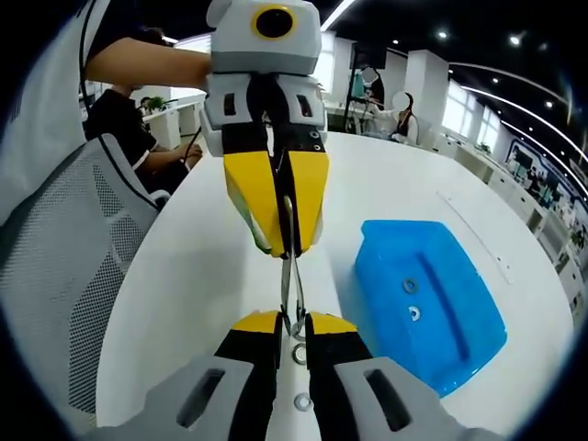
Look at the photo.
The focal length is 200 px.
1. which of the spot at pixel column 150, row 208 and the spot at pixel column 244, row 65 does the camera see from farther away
spot at pixel column 150, row 208
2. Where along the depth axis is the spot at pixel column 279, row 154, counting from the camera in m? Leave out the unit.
0.099
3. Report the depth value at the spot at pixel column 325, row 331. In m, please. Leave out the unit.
0.083
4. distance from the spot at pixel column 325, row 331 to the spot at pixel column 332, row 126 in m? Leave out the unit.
2.398
